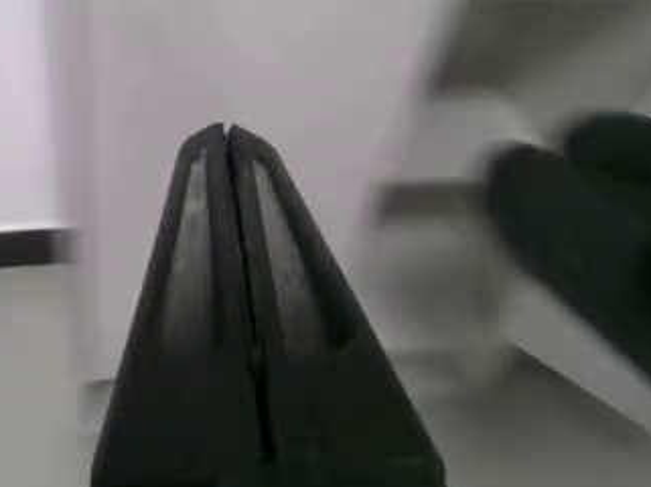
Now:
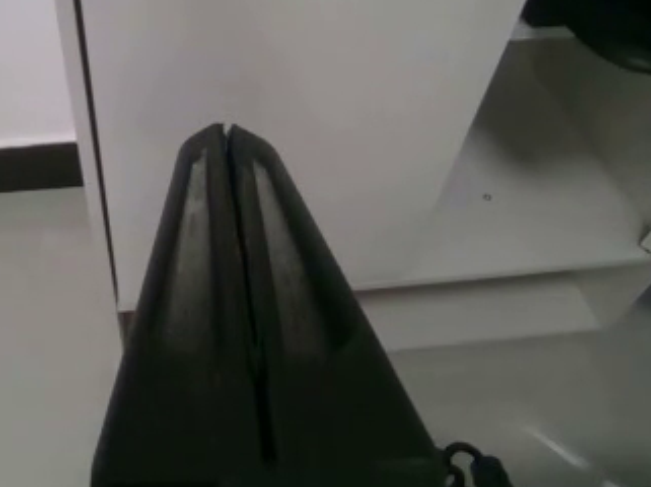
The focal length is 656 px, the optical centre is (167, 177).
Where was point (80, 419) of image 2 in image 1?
[56, 451]
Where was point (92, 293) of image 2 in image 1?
[63, 350]
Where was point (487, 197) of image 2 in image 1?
[361, 277]
